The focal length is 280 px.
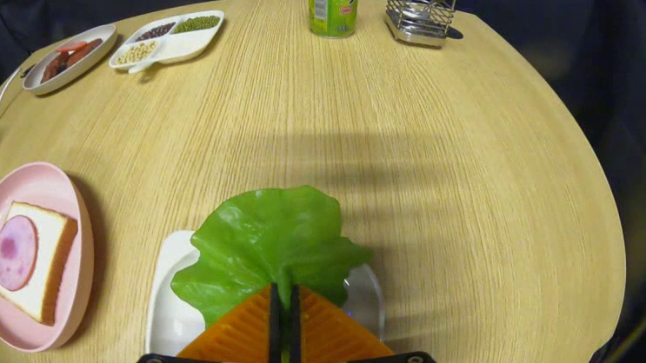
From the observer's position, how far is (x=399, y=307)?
6.08 inches

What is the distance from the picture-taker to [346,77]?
26.6 cm

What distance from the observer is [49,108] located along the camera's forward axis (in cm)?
25.2

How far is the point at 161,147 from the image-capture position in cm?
21.7

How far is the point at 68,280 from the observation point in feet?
0.44

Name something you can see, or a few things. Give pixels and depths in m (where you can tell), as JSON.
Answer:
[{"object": "wooden table", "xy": [462, 181], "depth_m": 0.207}, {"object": "white tray", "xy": [172, 311], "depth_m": 0.142}, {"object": "metal wire holder", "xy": [419, 10]}, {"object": "big green leaf", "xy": [269, 242], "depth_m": 0.149}]

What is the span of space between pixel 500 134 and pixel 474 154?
52mm

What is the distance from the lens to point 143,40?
1.003 feet

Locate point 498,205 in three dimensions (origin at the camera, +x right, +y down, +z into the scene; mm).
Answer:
(141, 22, 196)

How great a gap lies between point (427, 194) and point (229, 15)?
1.351 feet

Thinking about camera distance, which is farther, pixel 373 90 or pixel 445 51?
pixel 445 51

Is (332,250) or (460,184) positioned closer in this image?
(332,250)

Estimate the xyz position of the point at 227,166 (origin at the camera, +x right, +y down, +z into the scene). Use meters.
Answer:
(-0.072, -0.013, 0.208)

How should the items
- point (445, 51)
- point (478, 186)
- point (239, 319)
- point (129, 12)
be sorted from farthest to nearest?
point (129, 12) > point (445, 51) > point (478, 186) > point (239, 319)

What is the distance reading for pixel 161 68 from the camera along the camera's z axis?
0.922 feet

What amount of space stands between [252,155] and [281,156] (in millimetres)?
22

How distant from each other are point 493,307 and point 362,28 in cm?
38.0

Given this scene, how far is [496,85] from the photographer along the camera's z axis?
10.96 inches
